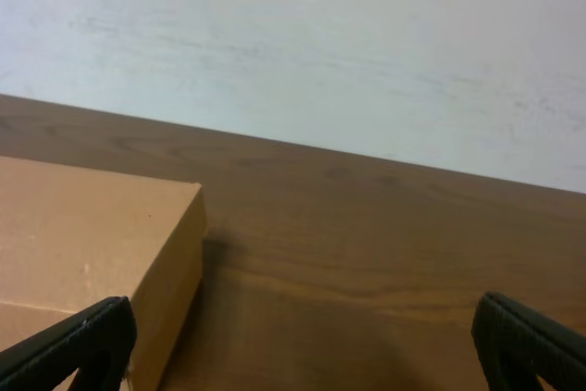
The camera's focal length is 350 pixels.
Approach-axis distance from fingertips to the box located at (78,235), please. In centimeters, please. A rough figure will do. Looks like 10 centimeters.
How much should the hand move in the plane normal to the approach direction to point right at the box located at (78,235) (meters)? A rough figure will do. Go 0.13 meters to the left and 0.03 meters down.
